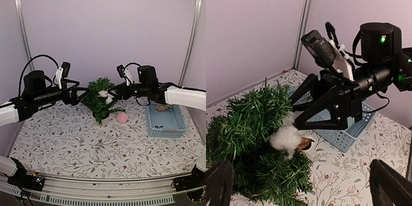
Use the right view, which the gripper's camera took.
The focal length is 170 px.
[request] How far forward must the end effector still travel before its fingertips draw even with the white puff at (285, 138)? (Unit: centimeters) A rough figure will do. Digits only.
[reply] 9
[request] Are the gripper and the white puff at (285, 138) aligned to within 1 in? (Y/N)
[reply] N
